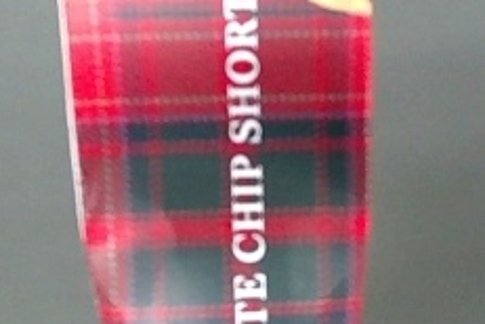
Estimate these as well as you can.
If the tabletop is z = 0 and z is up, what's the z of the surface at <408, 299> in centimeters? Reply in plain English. The surface at <408, 299> is 0.0 centimeters above the tabletop.
